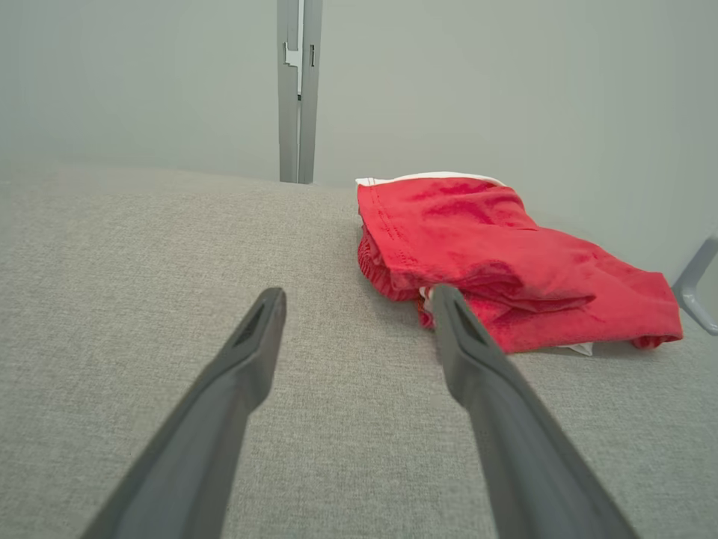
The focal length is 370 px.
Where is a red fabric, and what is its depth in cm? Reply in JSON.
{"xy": [553, 294], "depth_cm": 23.6}
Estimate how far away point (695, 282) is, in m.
0.885
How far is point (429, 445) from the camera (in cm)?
19.6
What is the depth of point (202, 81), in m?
0.689
